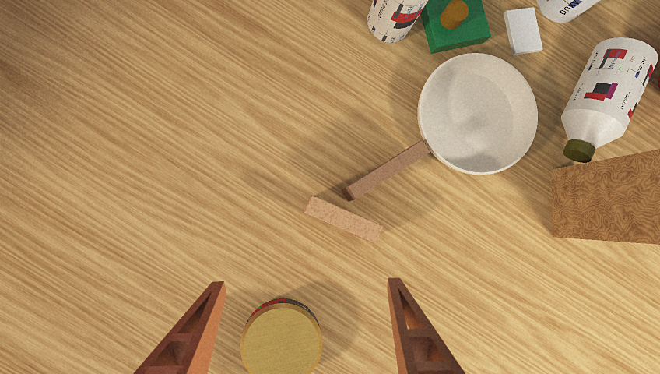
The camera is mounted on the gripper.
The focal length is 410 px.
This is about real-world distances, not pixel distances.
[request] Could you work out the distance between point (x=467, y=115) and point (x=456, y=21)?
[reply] 11 cm
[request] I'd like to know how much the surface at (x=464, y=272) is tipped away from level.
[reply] 0°
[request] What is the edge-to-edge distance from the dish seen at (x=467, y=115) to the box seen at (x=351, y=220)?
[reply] 10 cm
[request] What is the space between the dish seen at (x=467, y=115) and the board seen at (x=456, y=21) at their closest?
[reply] 2 cm
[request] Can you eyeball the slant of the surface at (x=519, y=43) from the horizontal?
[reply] 0°
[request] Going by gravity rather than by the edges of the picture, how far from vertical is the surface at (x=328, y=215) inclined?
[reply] 90°
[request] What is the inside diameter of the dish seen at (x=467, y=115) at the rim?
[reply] 13 cm
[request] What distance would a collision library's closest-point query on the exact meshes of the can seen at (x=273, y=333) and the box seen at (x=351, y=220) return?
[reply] 9 cm
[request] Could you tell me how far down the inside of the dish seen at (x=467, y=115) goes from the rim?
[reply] 3 cm
